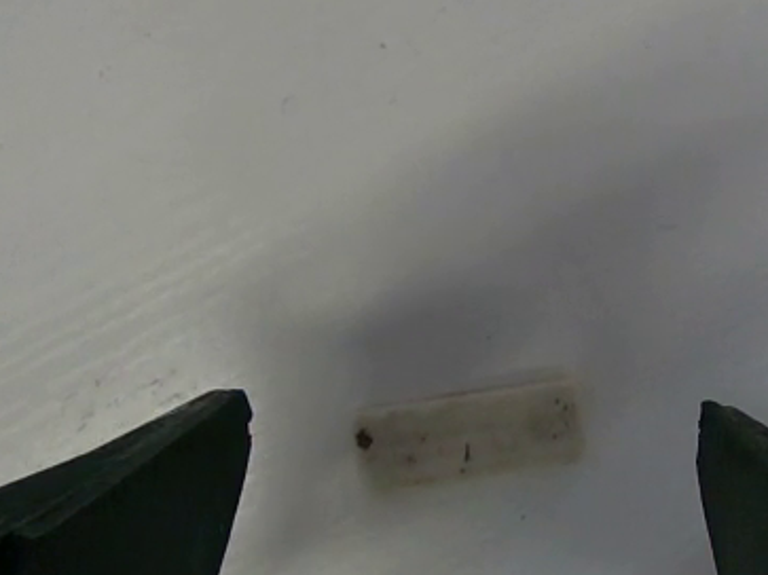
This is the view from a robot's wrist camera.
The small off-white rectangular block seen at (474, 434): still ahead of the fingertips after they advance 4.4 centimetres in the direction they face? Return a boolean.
false
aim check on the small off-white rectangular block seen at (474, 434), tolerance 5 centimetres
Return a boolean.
true
